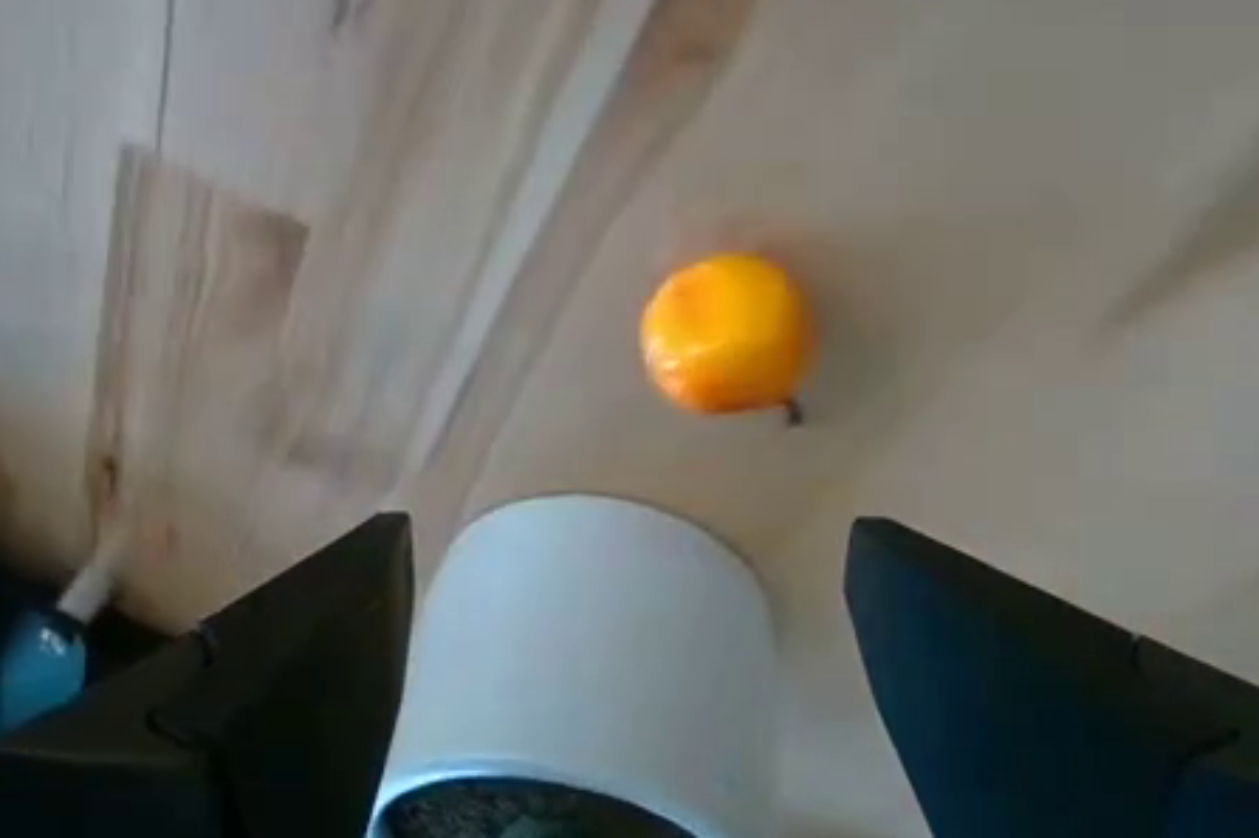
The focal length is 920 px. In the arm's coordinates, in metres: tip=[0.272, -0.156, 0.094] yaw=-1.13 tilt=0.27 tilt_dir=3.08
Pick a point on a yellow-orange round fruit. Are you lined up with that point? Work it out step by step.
Yellow-orange round fruit: pixel (726, 317)
Going straight down, the gripper lands at: (650, 277)
Gap right in the picture ≈ 0.015 m
Gap up in the picture ≈ -0.001 m
Picture right, in the arm's axes = (cos(yaw), sin(yaw)) = (cos(-1.13), sin(-1.13)) = (0.427, -0.904)
Picture up, in the arm's axes = (-sin(yaw), cos(yaw)) = (0.904, 0.427)
Move = gap right * picture right + gap up * picture up = 0.015 * (0.427, -0.904) + (-0.001) * (0.904, 0.427) = (0.006, -0.014) m
New position = tip + move = (0.272, -0.156) + (0.006, -0.014) = (0.278, -0.170) m
Distance to move = sqrt(0.006^2 + (-0.014)^2) = 0.015 m
Lined up (within 0.02 m)? 0.015 < 0.02, so yes
